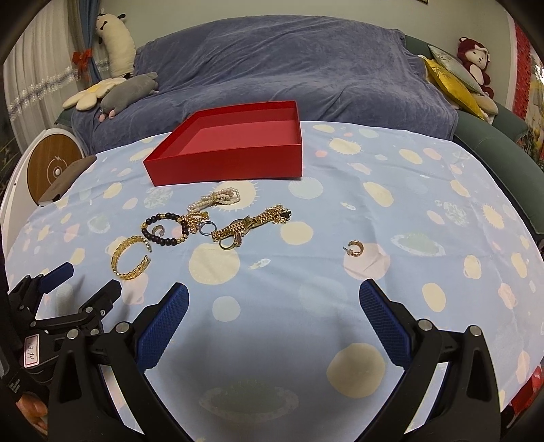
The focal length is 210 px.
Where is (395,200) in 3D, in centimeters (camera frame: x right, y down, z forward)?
(17.0, -2.8, 25.0)

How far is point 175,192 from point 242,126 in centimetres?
24.3

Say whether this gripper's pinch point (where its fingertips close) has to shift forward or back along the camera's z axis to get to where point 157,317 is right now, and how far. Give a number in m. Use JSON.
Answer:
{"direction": "back", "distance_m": 0.055}

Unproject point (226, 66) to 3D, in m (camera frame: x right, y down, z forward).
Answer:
(-0.270, -0.923, 0.986)

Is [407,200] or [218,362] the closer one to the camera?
[218,362]

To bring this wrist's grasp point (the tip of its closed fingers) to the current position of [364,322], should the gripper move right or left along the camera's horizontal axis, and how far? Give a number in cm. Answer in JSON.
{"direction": "right", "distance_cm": 7.7}

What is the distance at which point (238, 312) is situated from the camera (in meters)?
0.164

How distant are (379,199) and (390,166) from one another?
10.4 cm

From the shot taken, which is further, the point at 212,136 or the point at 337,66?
the point at 337,66

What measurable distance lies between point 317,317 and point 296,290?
0.030m

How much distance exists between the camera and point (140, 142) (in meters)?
0.454

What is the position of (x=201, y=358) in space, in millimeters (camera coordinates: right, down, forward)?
(-57, 110, 135)

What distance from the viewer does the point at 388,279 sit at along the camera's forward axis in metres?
0.173

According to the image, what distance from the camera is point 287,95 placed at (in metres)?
0.771

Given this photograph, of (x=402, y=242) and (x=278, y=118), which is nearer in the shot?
(x=402, y=242)

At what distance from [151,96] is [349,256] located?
1.434 meters

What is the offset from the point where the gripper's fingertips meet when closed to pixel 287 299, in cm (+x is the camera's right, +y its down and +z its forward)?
(1.2, 3.1, 4.2)

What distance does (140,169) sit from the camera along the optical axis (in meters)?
0.357

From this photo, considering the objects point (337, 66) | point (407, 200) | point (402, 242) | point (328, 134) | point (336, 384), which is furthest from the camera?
point (337, 66)

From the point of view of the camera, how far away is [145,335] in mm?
61

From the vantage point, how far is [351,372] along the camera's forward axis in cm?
12.0

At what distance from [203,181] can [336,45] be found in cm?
133.4

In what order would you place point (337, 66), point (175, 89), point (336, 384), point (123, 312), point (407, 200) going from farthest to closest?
point (175, 89), point (337, 66), point (407, 200), point (123, 312), point (336, 384)

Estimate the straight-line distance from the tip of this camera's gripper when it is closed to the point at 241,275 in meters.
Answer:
0.069

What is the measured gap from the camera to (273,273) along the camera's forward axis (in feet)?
0.624

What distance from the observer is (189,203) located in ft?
0.879

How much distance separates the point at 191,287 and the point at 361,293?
0.149 m
